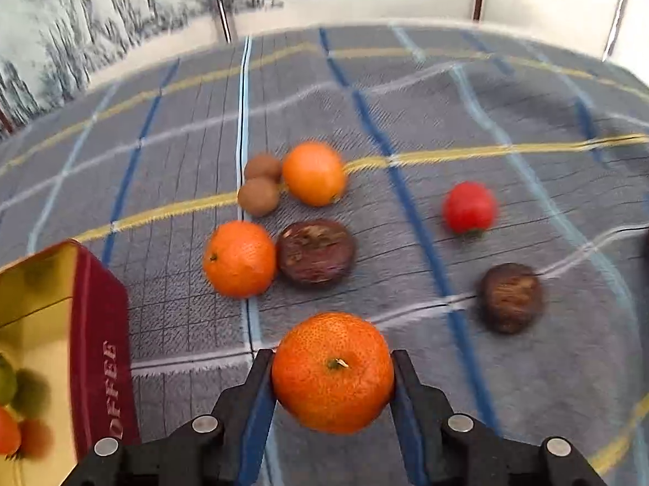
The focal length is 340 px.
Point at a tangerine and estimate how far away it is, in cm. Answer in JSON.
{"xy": [333, 373], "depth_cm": 9.2}
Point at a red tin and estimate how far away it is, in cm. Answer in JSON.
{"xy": [101, 317], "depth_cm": 14.6}
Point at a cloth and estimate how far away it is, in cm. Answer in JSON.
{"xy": [529, 395], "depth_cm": 14.1}
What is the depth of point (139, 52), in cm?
44.5
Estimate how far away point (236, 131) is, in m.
0.262
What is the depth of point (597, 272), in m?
0.161
